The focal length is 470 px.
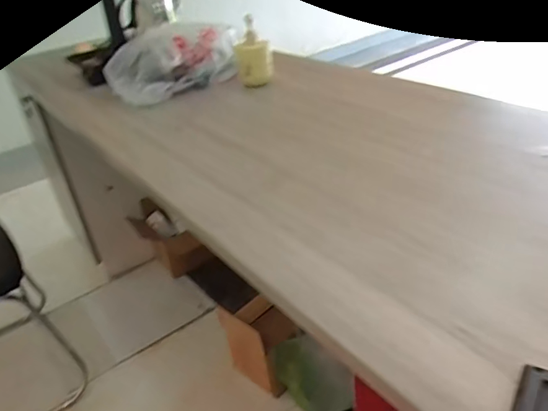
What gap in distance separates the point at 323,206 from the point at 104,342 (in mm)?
900

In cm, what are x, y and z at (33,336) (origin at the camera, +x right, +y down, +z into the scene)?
(-65.6, 35.7, 126.7)

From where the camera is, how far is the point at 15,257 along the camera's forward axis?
0.987m

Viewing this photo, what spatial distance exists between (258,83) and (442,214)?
519mm

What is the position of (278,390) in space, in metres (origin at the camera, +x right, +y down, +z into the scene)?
(0.010, 0.439, 1.100)

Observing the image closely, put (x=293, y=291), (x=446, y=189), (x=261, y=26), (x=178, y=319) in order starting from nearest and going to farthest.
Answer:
1. (x=293, y=291)
2. (x=446, y=189)
3. (x=178, y=319)
4. (x=261, y=26)

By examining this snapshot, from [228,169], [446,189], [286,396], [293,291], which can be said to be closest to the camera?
[293,291]

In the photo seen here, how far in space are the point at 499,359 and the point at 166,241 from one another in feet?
3.605

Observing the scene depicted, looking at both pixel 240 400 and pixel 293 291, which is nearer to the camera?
pixel 293 291

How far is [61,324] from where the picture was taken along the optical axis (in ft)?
3.896

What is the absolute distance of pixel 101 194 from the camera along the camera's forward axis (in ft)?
4.075

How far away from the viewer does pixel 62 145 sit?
1.107 metres

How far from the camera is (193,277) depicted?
4.571ft

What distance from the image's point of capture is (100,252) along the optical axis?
1327mm

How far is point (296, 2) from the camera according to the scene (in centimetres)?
226.2

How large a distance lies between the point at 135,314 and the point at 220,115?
0.699 metres

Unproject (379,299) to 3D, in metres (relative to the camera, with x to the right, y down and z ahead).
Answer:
(0.099, 0.088, 0.437)

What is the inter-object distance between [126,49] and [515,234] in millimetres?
718

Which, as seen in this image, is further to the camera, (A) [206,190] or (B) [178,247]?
(B) [178,247]

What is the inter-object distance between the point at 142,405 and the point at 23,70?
82.8 centimetres

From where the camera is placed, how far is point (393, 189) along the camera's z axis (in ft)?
1.910

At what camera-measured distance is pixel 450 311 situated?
42.3 centimetres
